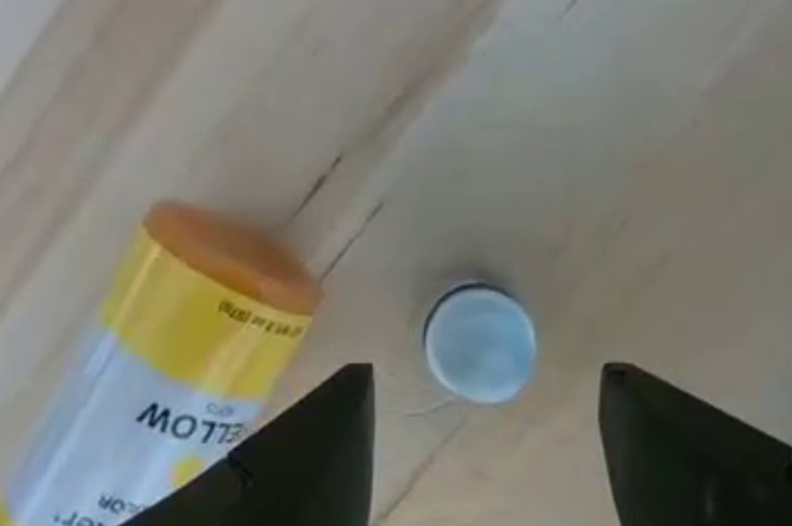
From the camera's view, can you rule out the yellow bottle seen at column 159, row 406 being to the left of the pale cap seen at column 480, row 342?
no

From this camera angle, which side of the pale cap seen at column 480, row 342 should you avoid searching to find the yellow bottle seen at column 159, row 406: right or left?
right

